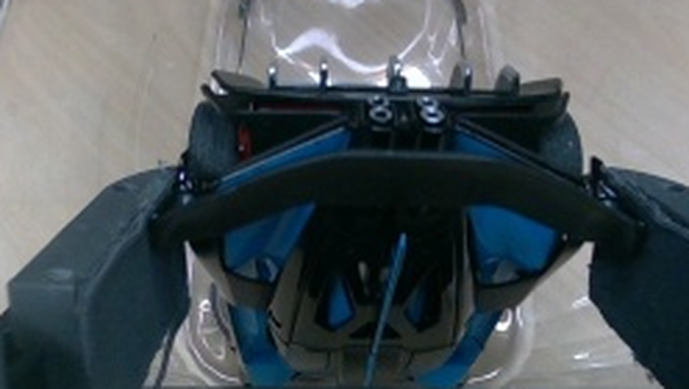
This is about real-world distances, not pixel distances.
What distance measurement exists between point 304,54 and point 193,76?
0.050m

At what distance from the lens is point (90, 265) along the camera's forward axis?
0.220 feet

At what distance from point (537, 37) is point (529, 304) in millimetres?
125

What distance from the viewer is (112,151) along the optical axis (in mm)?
244

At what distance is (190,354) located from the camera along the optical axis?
8.47 inches

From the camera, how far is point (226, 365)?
8.41 inches

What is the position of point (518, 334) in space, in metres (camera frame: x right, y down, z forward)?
(0.063, 0.051, 0.223)

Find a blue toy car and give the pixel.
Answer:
(376, 248)

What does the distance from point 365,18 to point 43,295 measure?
233 mm

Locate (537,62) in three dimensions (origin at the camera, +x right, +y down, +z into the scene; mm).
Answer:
(87, -60, 271)

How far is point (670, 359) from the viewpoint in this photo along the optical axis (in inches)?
3.07

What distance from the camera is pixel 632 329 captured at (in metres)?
0.086

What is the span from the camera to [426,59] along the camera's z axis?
267mm

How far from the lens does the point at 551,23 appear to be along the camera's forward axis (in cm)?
28.0
